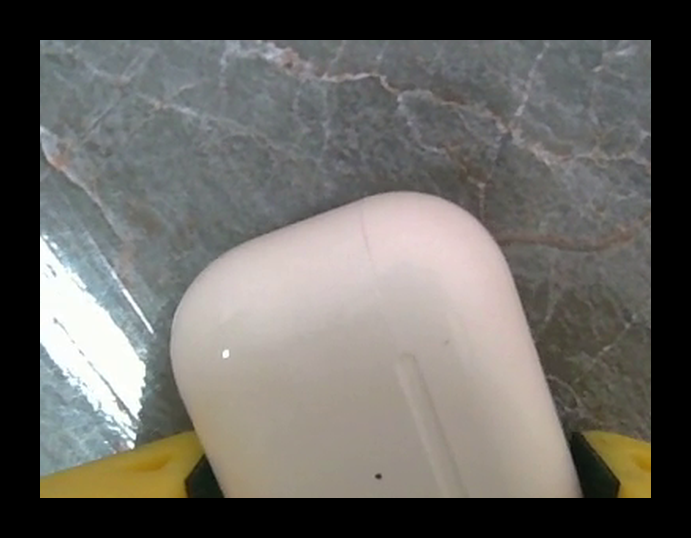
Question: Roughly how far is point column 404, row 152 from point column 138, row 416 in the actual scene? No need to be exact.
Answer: 6 cm

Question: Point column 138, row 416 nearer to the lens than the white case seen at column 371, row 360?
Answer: Nope

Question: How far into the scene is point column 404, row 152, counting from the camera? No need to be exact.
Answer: 9 cm

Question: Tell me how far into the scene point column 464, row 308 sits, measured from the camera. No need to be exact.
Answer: 7 cm

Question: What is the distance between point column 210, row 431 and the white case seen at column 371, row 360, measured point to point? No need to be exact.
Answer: 2 cm

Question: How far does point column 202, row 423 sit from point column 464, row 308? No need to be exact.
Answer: 3 cm

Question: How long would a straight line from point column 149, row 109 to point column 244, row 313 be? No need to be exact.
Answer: 4 cm

